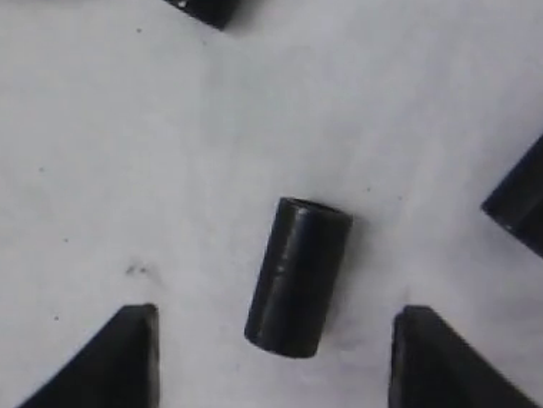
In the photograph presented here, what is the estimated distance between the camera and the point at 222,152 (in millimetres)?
181

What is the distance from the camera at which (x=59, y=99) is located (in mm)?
191

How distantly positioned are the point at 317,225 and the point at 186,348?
0.052 metres

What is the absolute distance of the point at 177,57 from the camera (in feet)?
0.600

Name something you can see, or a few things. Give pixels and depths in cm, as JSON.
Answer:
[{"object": "black sleeve", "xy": [296, 277], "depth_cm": 16.4}]

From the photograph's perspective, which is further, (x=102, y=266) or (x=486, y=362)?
(x=102, y=266)

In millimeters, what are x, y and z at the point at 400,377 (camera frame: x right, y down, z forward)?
(21, 28, 115)

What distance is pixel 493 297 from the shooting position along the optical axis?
167 millimetres

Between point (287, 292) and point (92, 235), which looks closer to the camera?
point (287, 292)

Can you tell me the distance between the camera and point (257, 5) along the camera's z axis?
17.8 centimetres

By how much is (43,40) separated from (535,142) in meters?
0.132

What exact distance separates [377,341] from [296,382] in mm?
23

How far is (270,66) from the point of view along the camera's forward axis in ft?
0.582

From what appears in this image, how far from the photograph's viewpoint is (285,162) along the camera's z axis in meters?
0.178

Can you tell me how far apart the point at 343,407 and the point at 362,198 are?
0.052 metres

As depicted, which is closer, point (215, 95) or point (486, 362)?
point (486, 362)

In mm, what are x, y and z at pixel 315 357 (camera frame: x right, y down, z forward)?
(11, 38, 177)

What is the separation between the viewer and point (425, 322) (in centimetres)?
11.1
